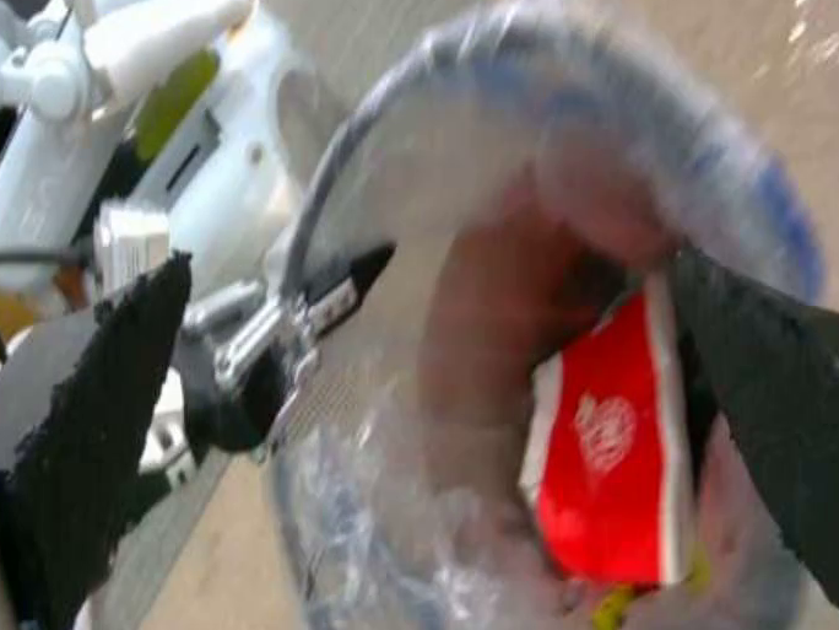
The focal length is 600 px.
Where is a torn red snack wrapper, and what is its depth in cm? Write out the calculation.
Position in the image: (605, 470)
Edges: (529, 441), (686, 427)
Size in pixels = sqrt((686 - 529)**2 + (441 - 427)**2) = 158 px
Actual size ~ 10.1 cm
Depth = focal length * actual size / size in pixels = 600 * 10.1 / 158 = 38.4 cm
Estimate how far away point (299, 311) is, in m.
0.292
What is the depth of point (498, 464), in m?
0.406
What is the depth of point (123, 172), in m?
1.111
